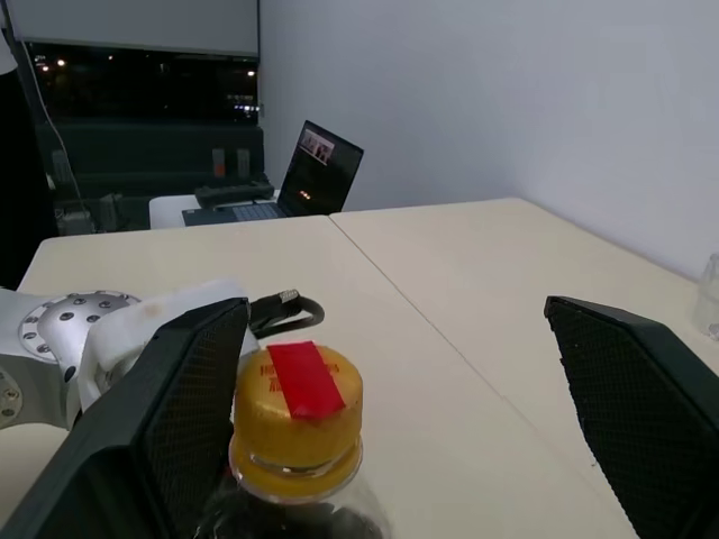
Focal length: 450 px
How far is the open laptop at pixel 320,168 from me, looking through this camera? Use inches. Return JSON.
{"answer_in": 37.0}
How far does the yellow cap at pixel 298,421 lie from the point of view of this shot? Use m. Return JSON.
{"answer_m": 0.089}
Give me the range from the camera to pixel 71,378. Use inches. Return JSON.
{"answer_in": 7.2}
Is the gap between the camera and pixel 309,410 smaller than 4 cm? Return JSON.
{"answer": false}
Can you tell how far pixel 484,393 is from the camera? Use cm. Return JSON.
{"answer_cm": 36.7}
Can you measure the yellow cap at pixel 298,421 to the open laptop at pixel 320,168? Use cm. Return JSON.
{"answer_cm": 88.4}
